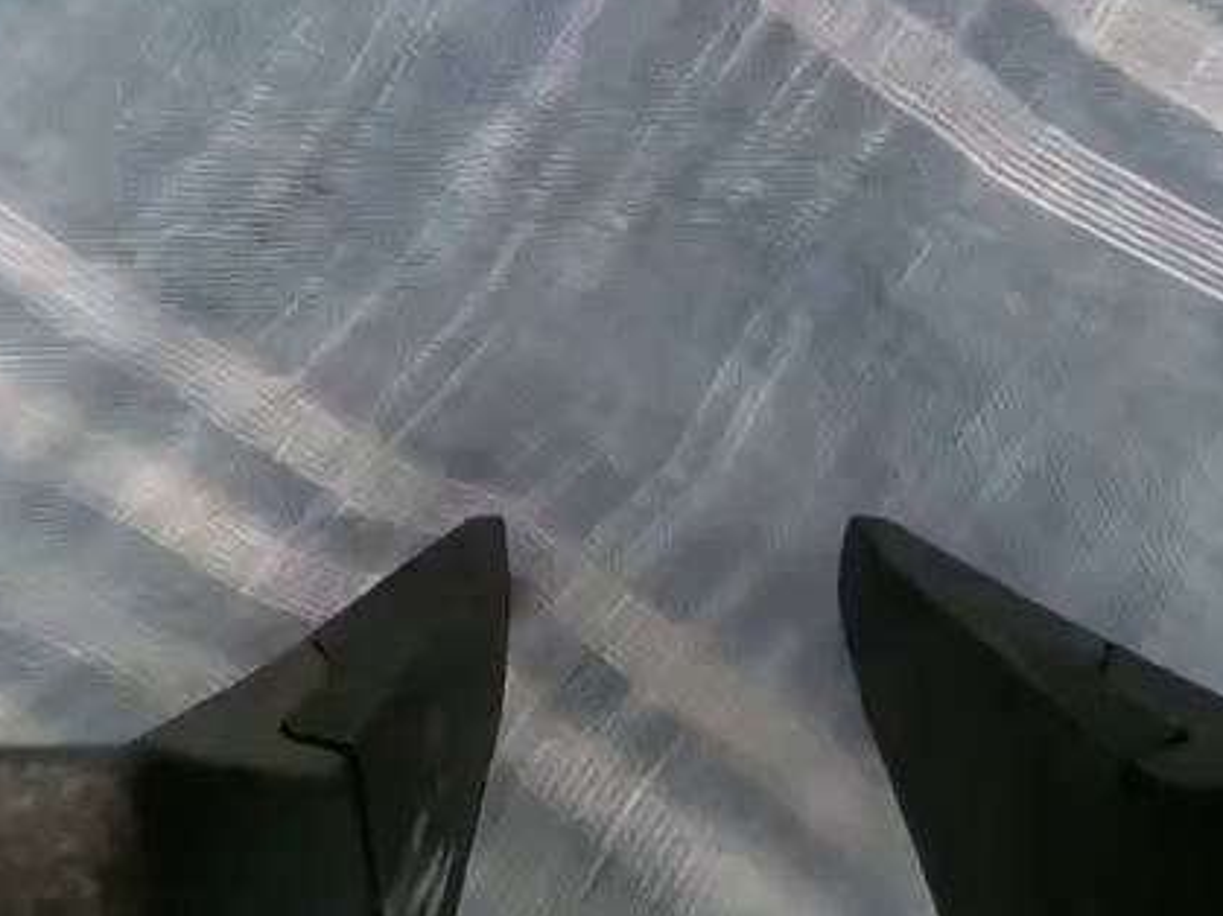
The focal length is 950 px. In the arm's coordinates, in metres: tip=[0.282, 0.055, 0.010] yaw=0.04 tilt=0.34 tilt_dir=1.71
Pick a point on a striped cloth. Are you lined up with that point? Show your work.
Striped cloth: pixel (267, 217)
Where the gripper would land: (673, 543)
Gap right in the picture ≈ -0.051 m
Gap up in the picture ≈ 0.041 m
Picture right, in the arm's axes = (cos(yaw), sin(yaw)) = (cos(0.04), sin(0.04)) = (0.999, 0.040)
Picture up, in the arm's axes = (-sin(yaw), cos(yaw)) = (-0.040, 0.999)
Move = gap right · picture right + gap up · picture up = -0.051 · (0.999, 0.040) + 0.041 · (-0.040, 0.999) = (-0.053, 0.039) m
Goal = tip + move = (0.282, 0.055) + (-0.053, 0.039) = (0.229, 0.094) m
Distance to move = √((-0.053)² + 0.039²) = 0.066 m
Lined up (within 0.02 m)? 0.066 ≥ 0.02, so no
